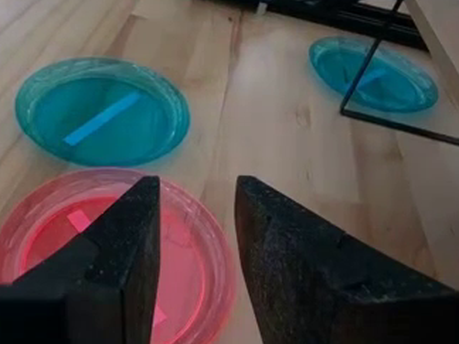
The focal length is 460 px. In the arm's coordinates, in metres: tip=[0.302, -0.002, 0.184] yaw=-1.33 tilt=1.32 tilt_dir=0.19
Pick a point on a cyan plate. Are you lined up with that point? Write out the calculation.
Cyan plate: at (101, 111)
Spot straight below the gripper: below the image
Offset right in the image: about -0.038 m
Offset up in the image: about 0.274 m
Image right, in the arm's axes = (cos(yaw), sin(yaw)) = (cos(-1.33), sin(-1.33)) = (0.238, -0.971)
Image up, in the arm's axes = (-sin(yaw), cos(yaw)) = (0.971, 0.238)
Move = offset right * image right + offset up * image up = -0.038 * (0.238, -0.971) + 0.274 * (0.971, 0.238) = (0.257, 0.102) m
Target = tip + move = (0.302, -0.002) + (0.257, 0.102) = (0.559, 0.100) m
Length of the move = sqrt(0.257^2 + 0.102^2) = 0.277 m
Lined up (within 0.02 m)? 0.277 >= 0.02, so no
